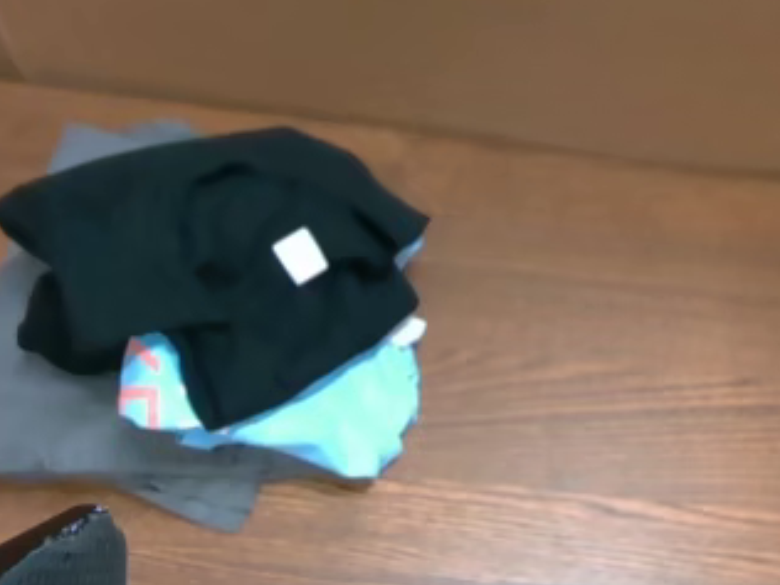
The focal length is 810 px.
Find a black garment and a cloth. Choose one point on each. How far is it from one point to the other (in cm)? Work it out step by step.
Black garment: pixel (151, 228), depth ≈ 52.1 cm
Cloth: pixel (38, 428), depth ≈ 54.2 cm
Offset across the image ≈ 16.1 cm
Depth offset = 54.2 − 52.1 = 2.1 cm
Total distance = √(offset across the image² + depth offset²) = √(16.1² + 2.1²) = 16.2 cm
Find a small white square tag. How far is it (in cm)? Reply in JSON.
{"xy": [299, 255], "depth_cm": 56.7}
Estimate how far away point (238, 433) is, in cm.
52.1
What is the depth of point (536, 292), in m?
0.741
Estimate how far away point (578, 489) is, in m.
0.635
